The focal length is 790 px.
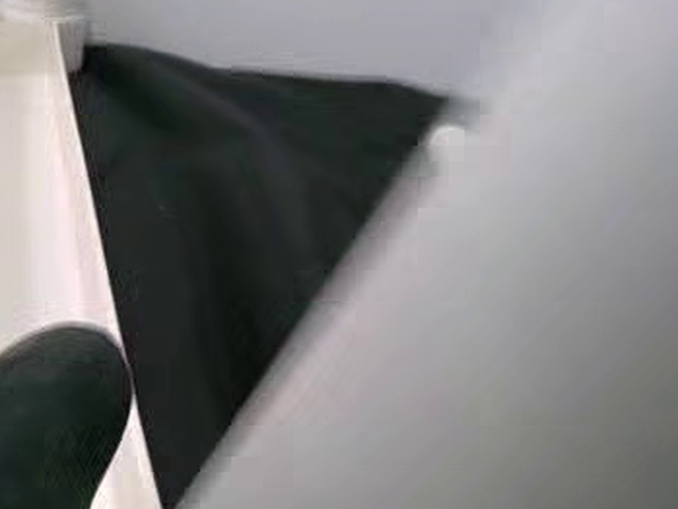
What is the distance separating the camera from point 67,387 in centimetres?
8.2

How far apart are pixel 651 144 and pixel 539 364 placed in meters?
0.047

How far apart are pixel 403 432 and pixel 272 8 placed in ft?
1.496

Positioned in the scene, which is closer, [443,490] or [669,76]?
[443,490]

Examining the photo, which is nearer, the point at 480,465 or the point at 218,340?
the point at 480,465

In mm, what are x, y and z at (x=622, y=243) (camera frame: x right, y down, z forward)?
(32, -1, 95)

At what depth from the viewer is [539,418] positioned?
3.00 inches

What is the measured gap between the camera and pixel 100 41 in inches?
19.98

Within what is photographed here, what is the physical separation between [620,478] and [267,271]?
27.0 centimetres

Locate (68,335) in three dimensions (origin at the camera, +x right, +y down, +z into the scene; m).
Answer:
(-0.036, 0.011, 0.102)

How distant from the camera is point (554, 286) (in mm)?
94

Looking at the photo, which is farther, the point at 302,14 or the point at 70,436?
the point at 302,14

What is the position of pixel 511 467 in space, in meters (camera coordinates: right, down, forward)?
(0.015, 0.019, 0.073)

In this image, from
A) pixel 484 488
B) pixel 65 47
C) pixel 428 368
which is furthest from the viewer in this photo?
pixel 65 47

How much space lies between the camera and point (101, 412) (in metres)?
0.086

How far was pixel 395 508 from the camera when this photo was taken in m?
0.073

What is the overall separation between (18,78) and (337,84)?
199 millimetres

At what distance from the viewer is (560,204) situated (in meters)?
0.114

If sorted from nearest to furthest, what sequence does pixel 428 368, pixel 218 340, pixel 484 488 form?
1. pixel 484 488
2. pixel 428 368
3. pixel 218 340

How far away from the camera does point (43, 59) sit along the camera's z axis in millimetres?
454

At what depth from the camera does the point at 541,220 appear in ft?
0.372

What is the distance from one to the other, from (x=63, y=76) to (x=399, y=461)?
0.421 meters
